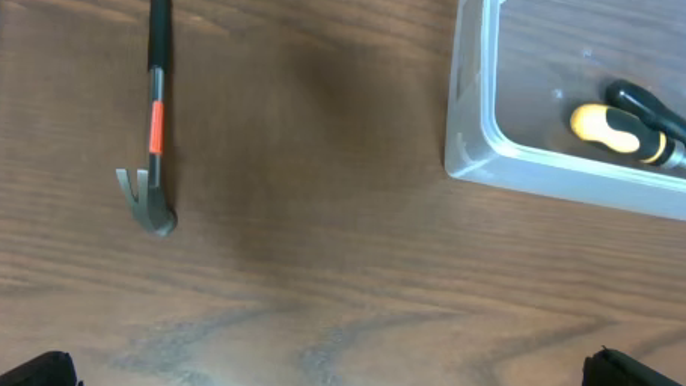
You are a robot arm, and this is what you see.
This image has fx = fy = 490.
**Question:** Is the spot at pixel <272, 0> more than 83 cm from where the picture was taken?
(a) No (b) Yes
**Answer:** a

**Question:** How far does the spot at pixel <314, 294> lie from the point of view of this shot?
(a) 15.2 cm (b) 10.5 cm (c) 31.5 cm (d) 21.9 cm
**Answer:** c

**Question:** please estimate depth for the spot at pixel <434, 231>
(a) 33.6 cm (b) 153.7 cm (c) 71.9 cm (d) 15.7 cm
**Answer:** a

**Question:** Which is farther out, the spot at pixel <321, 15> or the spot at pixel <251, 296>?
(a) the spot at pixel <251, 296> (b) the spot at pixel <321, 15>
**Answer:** b

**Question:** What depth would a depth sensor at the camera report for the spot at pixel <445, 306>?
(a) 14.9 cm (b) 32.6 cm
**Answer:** b

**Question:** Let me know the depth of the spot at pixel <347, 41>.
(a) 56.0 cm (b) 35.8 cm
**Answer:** b

